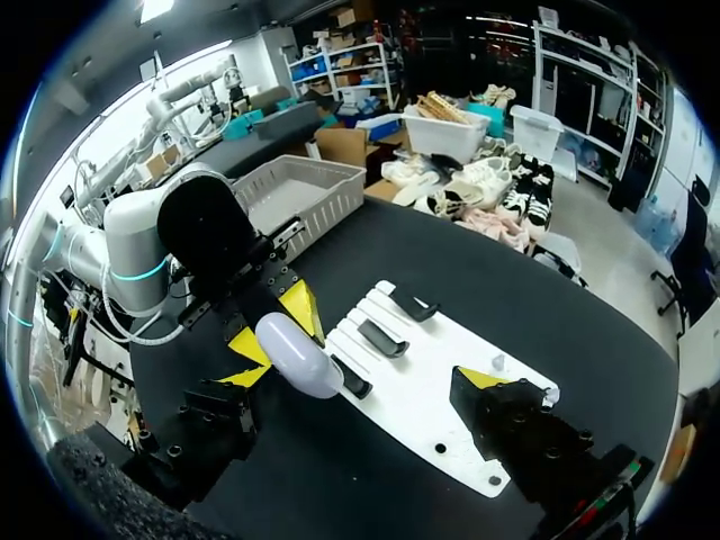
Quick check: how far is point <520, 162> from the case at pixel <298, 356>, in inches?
47.9 inches
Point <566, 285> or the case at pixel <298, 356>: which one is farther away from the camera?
point <566, 285>
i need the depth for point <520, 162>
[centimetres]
83.8 centimetres
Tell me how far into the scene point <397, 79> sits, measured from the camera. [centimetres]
238.7 centimetres
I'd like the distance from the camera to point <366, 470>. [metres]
0.205 metres
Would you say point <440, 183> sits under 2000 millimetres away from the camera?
yes
